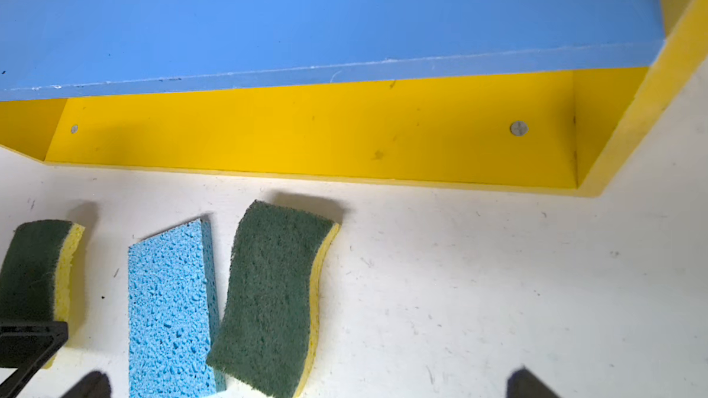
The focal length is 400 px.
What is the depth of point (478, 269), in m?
0.245
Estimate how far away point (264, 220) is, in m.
0.289
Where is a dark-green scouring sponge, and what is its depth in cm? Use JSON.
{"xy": [270, 327], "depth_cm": 26.0}
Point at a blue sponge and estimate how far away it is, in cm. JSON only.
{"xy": [171, 261], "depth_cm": 32.0}
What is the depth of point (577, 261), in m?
0.226
